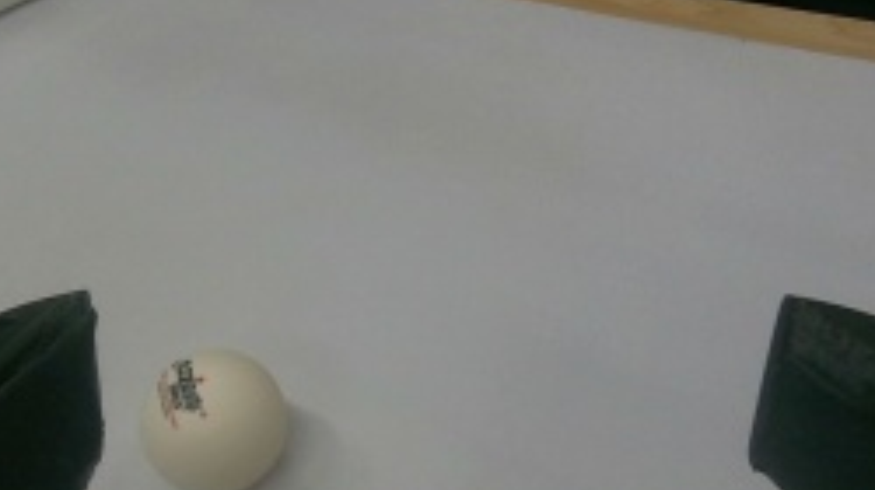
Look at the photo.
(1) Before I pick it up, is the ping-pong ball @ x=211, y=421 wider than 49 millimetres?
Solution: No
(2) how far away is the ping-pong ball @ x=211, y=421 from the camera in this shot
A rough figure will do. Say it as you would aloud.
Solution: One hundred ninety-two millimetres
